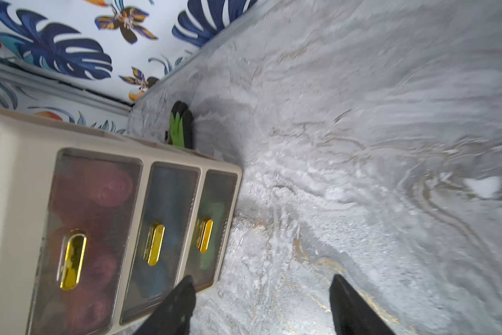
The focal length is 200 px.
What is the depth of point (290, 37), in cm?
31.3
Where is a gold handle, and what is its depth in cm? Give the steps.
Location: (76, 236)
Endpoints: (67, 290), (78, 229)
Size in pixels = √((78 - 67)² + (290 - 229)²) = 62 px
Real size ≈ 5.5 cm
Distance from the camera = focal length × real size / size in pixels = 200 × 5.5 / 62 = 17.7 cm
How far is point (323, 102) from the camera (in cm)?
27.0
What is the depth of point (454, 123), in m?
0.19
